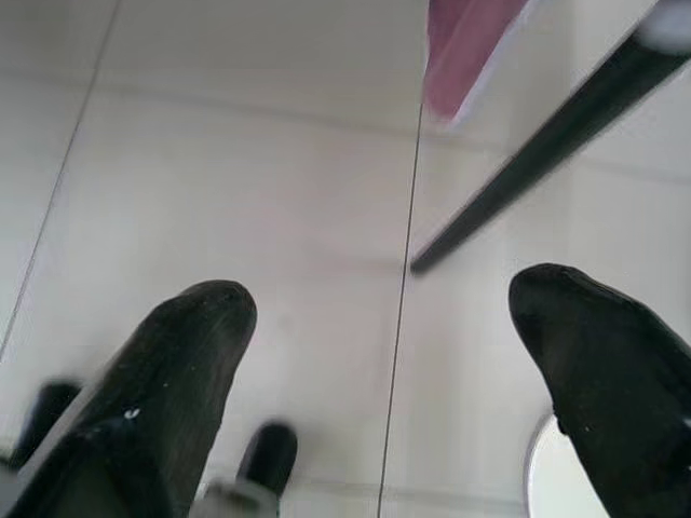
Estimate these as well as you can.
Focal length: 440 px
> Distance between the point at x=143, y=332 and the point at x=76, y=36 please
[A] 19.3 inches
[B] 39.9 inches
B
> What's the depth to the point at x=544, y=375?
[A] 7.8 inches
[B] 3.7 inches
B
> How far back from the lens is the point at x=239, y=315?
[A] 3.7 inches
[B] 6.5 inches
A
> In terms of distance from the camera, does the point at x=224, y=375 exceed the point at x=164, y=398?
[A] Yes
[B] No
A
> So how far away from us is the point at x=143, y=332 in this picture?
[A] 5.1 inches
[B] 2.8 inches
B
> Less than 10 inches from the camera: is that where the point at x=170, y=25 is?
[A] No
[B] Yes
A
